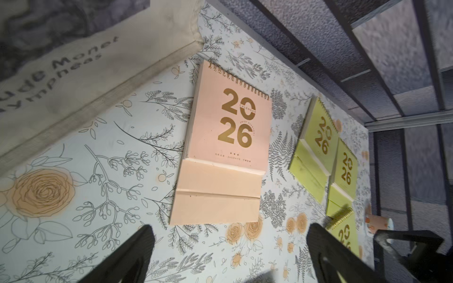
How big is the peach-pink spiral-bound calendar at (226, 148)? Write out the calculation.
Physical size ≈ 21.4 cm
Edge pixels: (213, 222), (240, 79)
Size in pixels = √((240 - 213)² + (222 - 79)²) = 146 px
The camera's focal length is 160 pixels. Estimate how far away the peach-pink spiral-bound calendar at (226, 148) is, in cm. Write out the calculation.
Distance from the camera = focal length × physical size / size in pixels = 160 × 21.4 / 146 = 23.5 cm
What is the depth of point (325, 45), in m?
0.368
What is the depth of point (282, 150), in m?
0.336
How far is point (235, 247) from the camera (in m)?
0.248
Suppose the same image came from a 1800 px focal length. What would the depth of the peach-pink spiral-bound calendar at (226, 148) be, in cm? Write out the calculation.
Distance from the camera = focal length × physical size / size in pixels = 1800 × 21.4 / 146 = 263.8 cm
